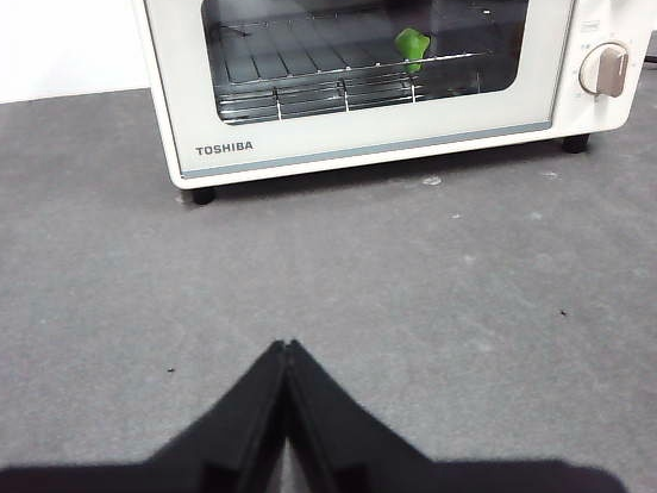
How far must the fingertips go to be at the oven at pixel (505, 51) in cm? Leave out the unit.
35.9

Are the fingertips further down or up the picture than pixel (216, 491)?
up

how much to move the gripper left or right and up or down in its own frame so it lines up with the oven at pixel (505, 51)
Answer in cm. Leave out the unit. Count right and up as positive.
(15.9, 6.7)

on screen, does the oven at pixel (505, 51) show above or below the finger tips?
above

